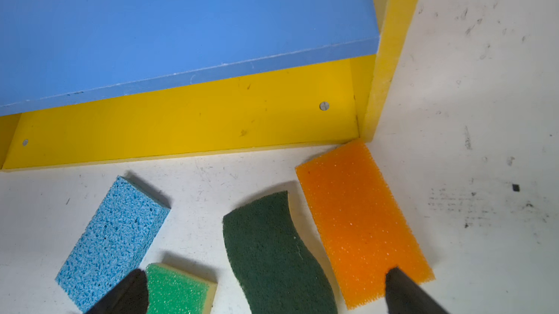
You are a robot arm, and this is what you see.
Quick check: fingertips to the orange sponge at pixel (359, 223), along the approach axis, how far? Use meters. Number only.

0.09

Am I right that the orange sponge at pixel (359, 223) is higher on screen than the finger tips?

yes

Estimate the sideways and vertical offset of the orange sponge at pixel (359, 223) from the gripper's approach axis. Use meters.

right by 0.08 / down by 0.07

